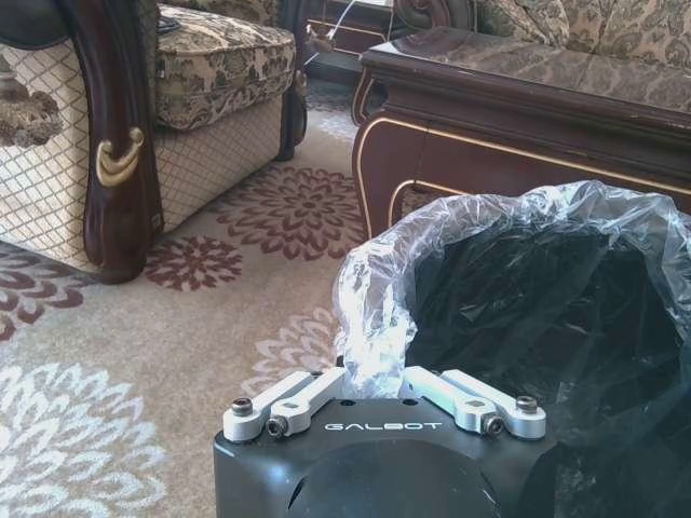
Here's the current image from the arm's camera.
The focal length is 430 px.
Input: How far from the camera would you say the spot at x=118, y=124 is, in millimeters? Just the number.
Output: 715
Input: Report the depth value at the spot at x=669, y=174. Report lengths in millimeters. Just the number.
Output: 603
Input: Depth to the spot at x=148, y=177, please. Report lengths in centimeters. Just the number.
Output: 83.9
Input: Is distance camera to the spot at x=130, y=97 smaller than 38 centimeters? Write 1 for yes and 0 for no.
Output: 0
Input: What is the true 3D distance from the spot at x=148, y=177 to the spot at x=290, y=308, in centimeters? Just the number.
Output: 38.7
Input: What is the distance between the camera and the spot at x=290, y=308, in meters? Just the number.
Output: 0.899
